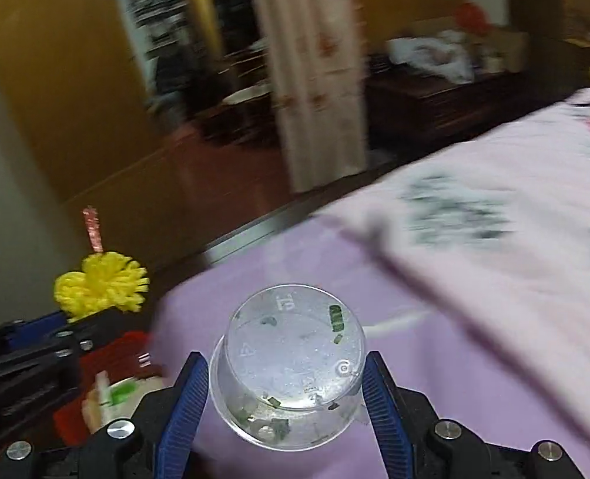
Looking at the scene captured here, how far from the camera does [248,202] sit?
2.124 metres

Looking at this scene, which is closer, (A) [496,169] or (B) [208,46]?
(A) [496,169]

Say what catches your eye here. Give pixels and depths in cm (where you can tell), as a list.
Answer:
- pink-purple flowered cloth (549,281): 23.2 cm
- clear plastic cup (290,375)

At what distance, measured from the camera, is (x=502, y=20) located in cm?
177.1

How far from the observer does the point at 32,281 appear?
3.328ft

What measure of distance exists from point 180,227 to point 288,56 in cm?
97.5

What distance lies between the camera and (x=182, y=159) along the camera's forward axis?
293.9 centimetres

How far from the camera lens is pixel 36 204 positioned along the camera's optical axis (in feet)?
3.294

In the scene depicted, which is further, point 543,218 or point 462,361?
point 543,218

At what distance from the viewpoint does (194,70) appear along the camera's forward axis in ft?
11.643

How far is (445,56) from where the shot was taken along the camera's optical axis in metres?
1.566

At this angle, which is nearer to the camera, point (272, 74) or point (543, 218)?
point (543, 218)

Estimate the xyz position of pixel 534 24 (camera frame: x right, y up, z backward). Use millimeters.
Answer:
(1498, 1389, -1606)

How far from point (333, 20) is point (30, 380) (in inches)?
72.00

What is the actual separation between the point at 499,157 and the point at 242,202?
6.071ft

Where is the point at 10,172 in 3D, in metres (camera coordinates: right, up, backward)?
(-0.857, 0.224, -0.835)

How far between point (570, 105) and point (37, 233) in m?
1.446

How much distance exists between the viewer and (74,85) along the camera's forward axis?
1122 mm
